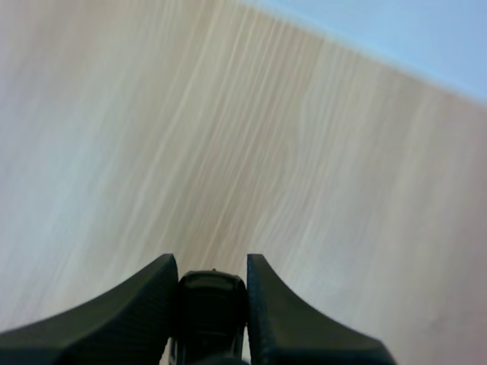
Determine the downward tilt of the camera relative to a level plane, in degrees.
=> 82 degrees
